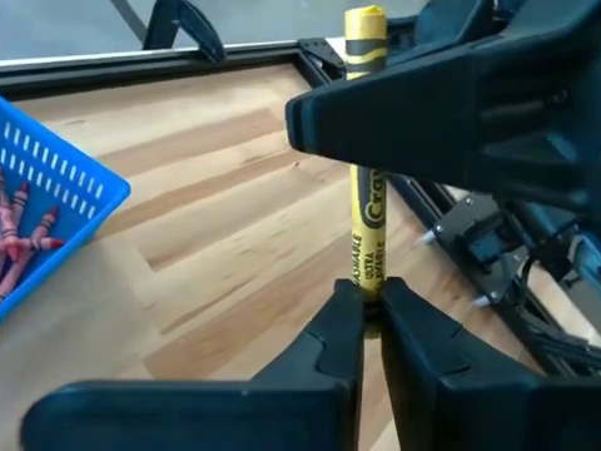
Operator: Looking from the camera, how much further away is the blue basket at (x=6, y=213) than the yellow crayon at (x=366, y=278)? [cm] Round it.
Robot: Approximately 19 centimeters.
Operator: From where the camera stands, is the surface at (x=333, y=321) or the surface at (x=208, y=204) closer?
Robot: The surface at (x=333, y=321).
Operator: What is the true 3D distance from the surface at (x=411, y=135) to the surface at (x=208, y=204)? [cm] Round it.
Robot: Approximately 32 centimeters.
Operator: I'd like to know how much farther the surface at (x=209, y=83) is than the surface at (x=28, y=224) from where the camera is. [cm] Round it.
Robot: Approximately 17 centimeters.
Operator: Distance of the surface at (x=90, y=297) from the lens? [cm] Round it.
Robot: Approximately 30 centimeters.
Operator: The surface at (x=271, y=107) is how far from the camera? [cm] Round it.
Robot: Approximately 51 centimeters.
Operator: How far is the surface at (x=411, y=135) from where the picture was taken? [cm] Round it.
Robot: Approximately 9 centimeters.
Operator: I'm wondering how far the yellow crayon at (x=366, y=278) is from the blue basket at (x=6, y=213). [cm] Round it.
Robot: Approximately 29 centimeters.
